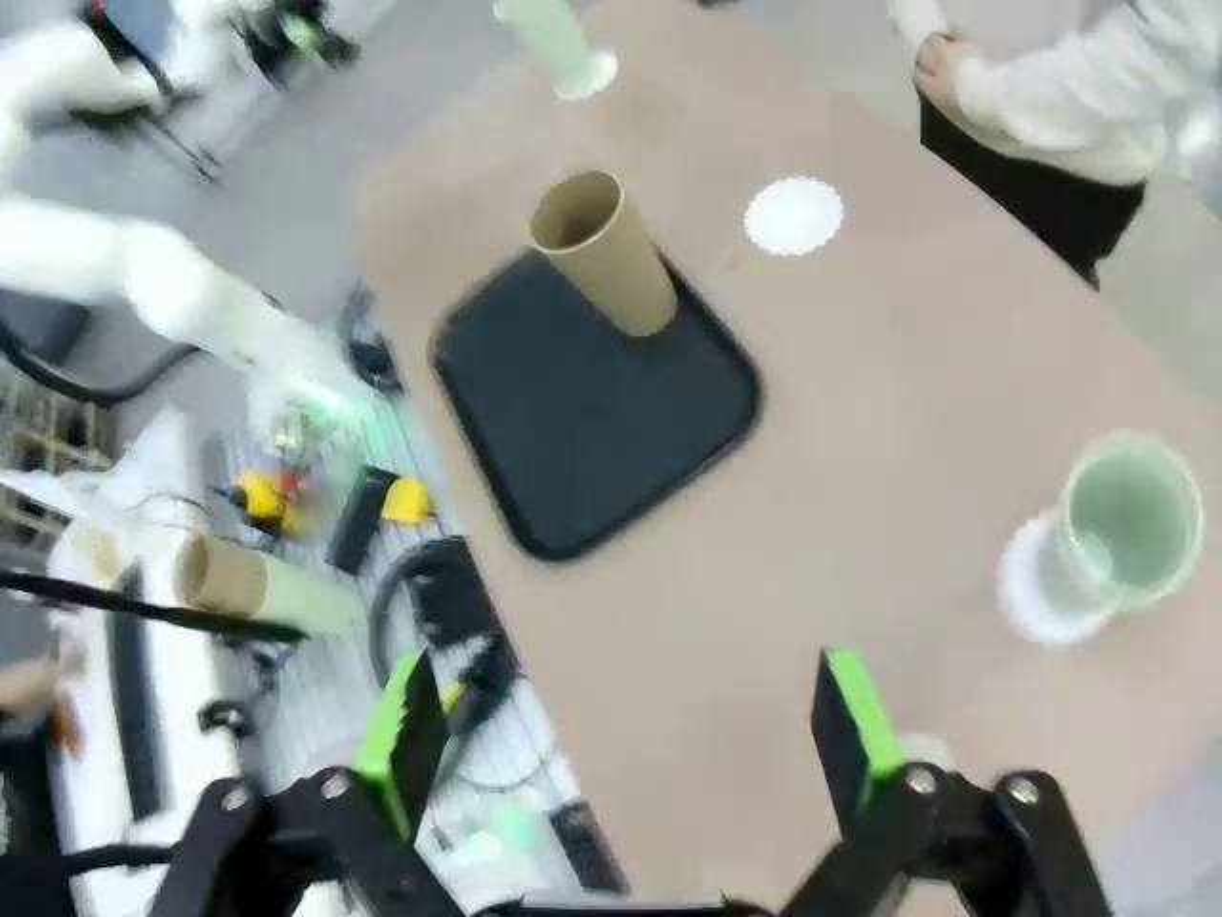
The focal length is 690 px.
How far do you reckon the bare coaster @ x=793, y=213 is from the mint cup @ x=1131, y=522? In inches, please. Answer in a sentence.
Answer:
The real-world distance between the bare coaster and the mint cup @ x=1131, y=522 is approximately 16.6 inches.
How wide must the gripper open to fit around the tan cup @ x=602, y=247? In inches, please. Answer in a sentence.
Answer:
The true width of the tan cup @ x=602, y=247 is 3.0 inches.
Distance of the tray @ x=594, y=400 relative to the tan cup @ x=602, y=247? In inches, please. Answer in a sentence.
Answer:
As the crow flies, the tan cup @ x=602, y=247 to the tray is 6.7 inches.
